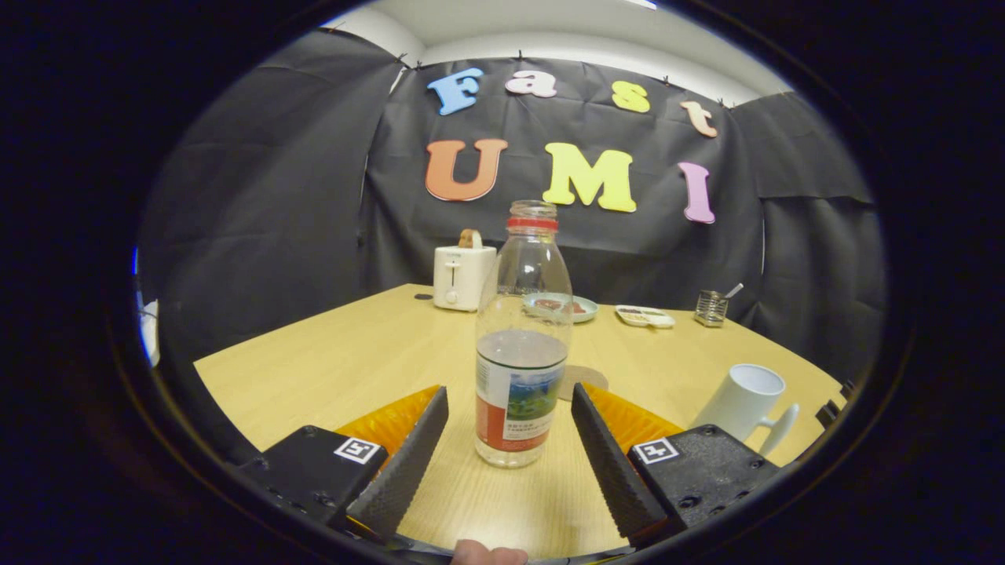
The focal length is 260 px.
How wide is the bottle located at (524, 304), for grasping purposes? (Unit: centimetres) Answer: 5.3 cm
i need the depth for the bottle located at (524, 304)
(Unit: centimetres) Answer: 13.4 cm
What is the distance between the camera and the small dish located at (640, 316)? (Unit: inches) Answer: 23.3 in
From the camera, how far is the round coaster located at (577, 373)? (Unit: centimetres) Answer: 32.4 cm
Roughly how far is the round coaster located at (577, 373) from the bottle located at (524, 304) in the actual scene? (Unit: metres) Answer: 0.239 m
